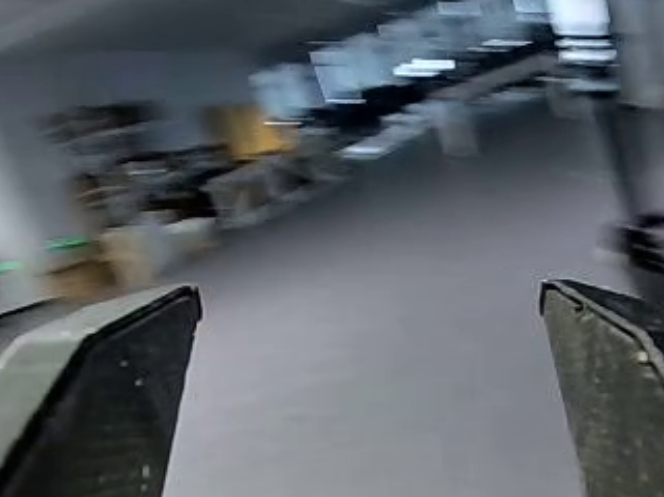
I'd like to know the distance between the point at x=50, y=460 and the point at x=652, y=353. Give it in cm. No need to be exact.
The distance is about 6 cm.
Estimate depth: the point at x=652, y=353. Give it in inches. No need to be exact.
About 3 in.
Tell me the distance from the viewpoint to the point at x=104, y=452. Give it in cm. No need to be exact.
Roughly 7 cm from the viewpoint.
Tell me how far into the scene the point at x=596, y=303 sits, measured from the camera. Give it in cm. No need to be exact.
Its depth is about 8 cm.
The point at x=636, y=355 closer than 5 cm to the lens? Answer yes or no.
No.
